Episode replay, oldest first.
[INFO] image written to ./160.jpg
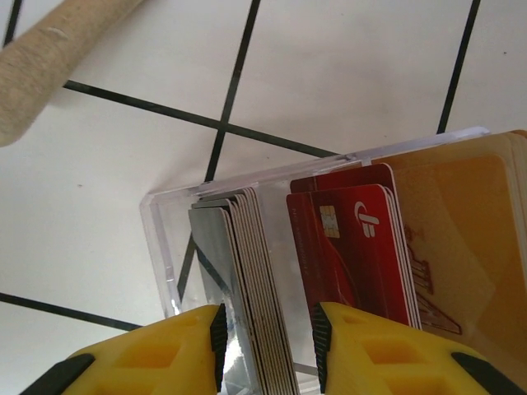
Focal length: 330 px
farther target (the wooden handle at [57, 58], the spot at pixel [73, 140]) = the spot at pixel [73, 140]
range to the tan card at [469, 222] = 3.3 inches
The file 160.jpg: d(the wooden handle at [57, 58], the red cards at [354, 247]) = 4.7 inches
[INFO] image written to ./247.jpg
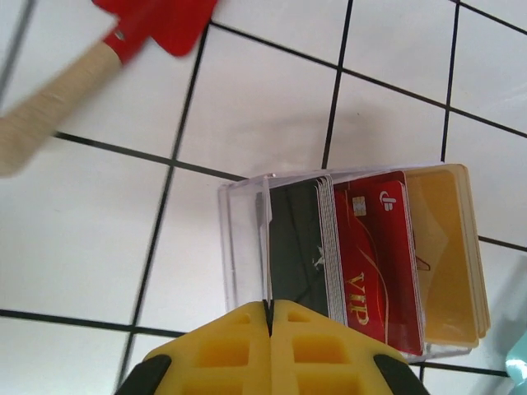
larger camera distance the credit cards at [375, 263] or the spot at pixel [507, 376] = the spot at pixel [507, 376]
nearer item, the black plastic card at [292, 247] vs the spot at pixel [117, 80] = the black plastic card at [292, 247]
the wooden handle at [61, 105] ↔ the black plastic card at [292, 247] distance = 5.3 inches
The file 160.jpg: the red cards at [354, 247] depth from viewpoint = 3.8 inches
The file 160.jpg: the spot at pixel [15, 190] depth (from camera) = 5.6 inches
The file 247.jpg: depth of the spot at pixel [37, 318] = 6.8 inches
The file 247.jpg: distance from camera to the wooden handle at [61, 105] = 6.3 inches
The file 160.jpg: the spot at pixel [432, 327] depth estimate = 3.9 inches
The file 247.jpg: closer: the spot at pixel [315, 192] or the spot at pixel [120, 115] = the spot at pixel [315, 192]
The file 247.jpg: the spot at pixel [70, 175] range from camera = 7.3 inches
